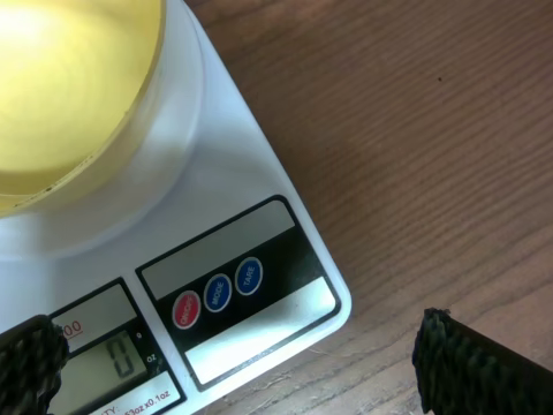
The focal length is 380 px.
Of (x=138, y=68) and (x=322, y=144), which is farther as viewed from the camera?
(x=322, y=144)

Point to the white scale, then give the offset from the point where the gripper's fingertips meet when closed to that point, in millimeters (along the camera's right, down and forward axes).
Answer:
[229,197], offset (-10, -38, 59)

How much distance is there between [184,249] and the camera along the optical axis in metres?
0.15

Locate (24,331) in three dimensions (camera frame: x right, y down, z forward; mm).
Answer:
(-54, 27, 76)

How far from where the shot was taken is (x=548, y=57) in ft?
0.68

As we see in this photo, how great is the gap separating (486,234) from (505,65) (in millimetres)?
89

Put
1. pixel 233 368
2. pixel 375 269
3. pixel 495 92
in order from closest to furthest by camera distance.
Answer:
pixel 233 368 → pixel 375 269 → pixel 495 92

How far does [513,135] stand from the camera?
19.6cm

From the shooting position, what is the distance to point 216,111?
0.519 ft

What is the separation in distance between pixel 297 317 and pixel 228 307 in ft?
0.09

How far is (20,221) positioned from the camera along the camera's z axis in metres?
0.13

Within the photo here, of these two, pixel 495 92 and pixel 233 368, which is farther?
pixel 495 92

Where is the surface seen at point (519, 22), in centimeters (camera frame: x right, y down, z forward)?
(12.7, -9.7, 20.7)

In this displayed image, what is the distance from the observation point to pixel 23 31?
0.421 ft

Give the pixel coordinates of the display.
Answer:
[107,357]

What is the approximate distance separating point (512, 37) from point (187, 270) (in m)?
0.20

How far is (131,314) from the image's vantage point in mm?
144

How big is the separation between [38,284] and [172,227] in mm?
57

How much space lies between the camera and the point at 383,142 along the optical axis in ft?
0.62
